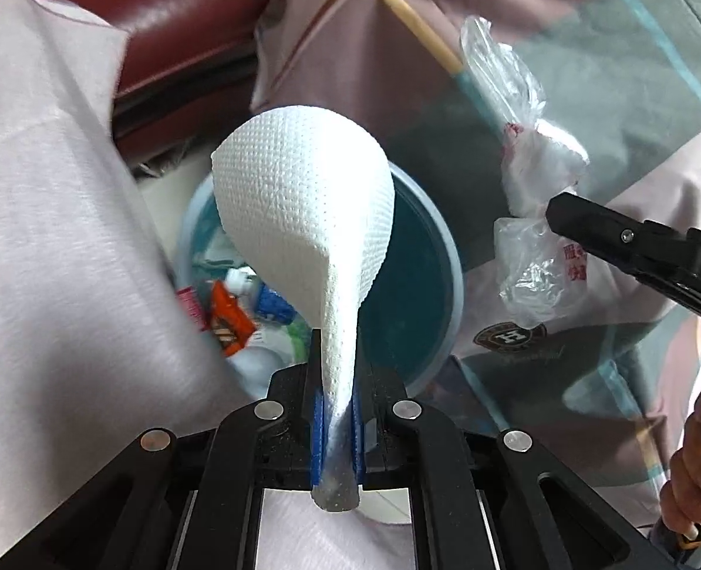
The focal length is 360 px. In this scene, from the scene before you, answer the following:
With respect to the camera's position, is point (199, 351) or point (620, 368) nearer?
point (199, 351)

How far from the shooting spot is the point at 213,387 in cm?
16.2

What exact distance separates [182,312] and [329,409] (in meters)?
0.132

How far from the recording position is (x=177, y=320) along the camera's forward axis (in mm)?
171

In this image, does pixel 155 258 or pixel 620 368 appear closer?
pixel 155 258

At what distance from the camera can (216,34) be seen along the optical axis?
377mm

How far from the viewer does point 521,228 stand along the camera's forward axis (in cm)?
15.3

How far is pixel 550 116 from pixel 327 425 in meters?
0.280

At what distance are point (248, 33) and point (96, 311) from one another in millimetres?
464

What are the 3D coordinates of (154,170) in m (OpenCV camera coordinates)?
(-0.399, -0.227, 0.628)

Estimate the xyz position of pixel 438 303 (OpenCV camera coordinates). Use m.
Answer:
(0.080, 0.018, 0.322)

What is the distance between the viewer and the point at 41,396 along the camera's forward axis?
11.5 centimetres

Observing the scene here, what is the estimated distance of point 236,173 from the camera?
110mm

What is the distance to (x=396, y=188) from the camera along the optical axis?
32.8 cm

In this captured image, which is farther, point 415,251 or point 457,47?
point 415,251

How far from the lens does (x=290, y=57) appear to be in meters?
0.305

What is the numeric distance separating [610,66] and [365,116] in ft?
0.820

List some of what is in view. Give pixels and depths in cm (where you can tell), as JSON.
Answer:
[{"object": "blue bin", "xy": [451, 274], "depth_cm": 31.1}, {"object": "white paper towel", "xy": [307, 215], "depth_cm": 10.2}, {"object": "cloth-covered desk", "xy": [8, 197]}]
